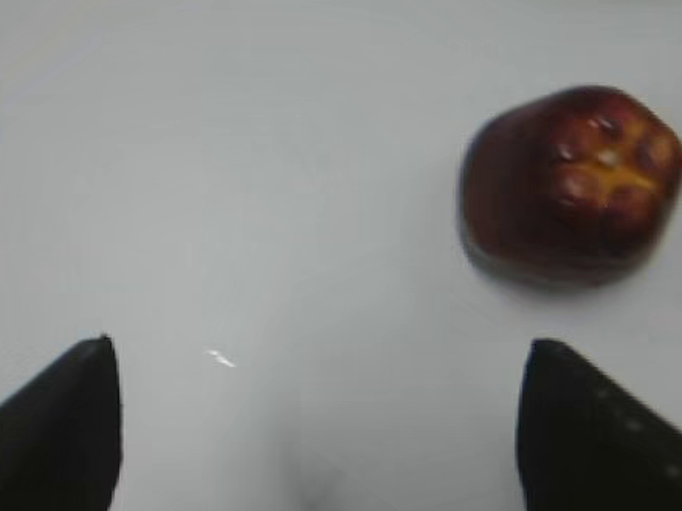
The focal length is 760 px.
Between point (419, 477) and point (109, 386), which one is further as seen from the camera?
point (419, 477)

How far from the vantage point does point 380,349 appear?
0.830 ft

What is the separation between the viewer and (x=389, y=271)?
10.00 inches

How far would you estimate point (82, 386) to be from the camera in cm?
10.1

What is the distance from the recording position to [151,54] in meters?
0.253

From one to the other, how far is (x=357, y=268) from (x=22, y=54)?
13.3 cm

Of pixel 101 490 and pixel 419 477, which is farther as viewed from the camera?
pixel 419 477

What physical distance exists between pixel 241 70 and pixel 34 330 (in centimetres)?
10.9

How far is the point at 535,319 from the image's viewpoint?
0.254 metres

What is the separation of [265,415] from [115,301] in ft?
0.201

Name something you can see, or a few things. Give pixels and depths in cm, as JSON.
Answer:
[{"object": "apple", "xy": [572, 181], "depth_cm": 20.4}]

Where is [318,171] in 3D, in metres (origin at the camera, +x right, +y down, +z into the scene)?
(-0.008, -0.028, 0.255)

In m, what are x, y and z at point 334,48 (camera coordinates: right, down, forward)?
(-0.002, -0.071, 0.259)

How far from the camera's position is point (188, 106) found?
253mm

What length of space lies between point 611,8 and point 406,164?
0.298 ft

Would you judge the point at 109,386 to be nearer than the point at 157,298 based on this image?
Yes

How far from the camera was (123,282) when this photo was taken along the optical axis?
9.74 inches

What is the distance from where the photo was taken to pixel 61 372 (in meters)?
0.103
